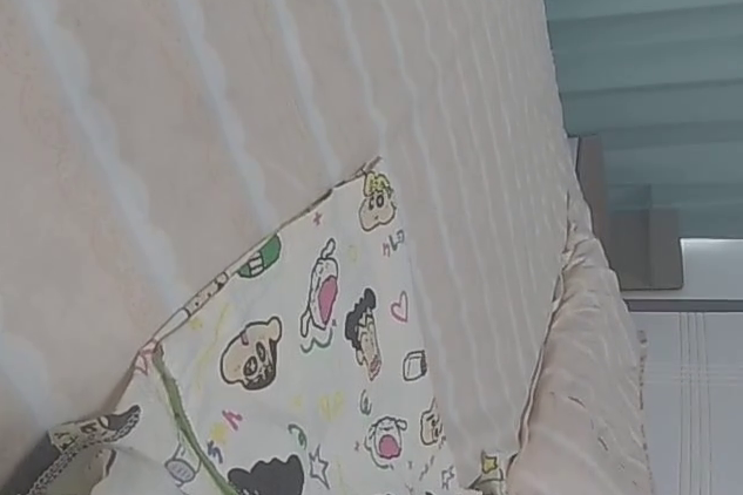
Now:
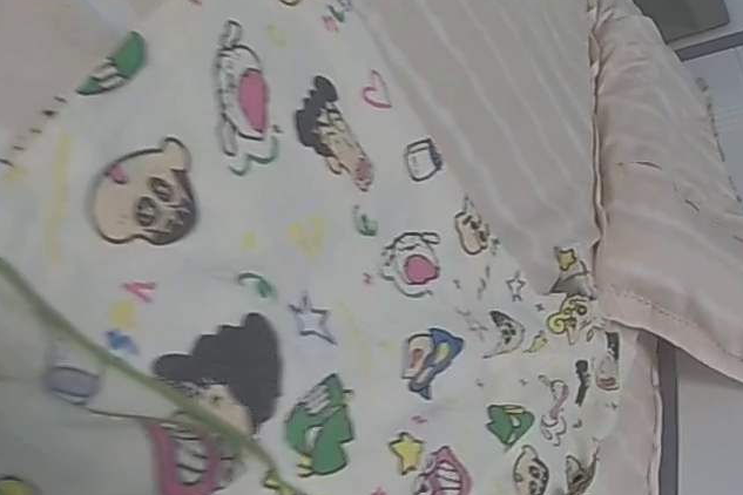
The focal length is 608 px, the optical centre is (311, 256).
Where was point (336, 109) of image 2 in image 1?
[372, 315]
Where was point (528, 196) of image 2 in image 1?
[474, 406]
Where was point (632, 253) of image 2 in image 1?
[540, 471]
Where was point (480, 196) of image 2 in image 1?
[442, 400]
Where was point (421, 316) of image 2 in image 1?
[383, 483]
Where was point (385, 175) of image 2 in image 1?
[388, 371]
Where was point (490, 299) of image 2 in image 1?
[427, 482]
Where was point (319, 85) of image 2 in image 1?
[367, 295]
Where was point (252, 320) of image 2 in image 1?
[293, 460]
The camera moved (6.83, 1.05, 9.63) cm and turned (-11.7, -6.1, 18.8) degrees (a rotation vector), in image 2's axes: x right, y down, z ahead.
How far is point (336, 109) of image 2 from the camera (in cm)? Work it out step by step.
Same point in image 1: (372, 315)
Lens distortion: small
Without the rotation = (372, 315) rotated by (11.7, 6.1, -18.8) degrees = (434, 158)
Disparity in x = 434 − 336 = 98 px
Pixels from centre = 434 − 311 = 123 px
Depth = (focal length × move right − pixels from centre × move ahead) / disparity = (608 × 6.83 − 123 × 9.63) / 98 = (4152.64 − 1184.49) / 98 = 2968.15 / 98 = 30.3 cm
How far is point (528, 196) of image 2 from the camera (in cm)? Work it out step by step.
Same point in image 1: (474, 406)
Lens distortion: too large to triangulate
Depth ≈ 51.5 cm
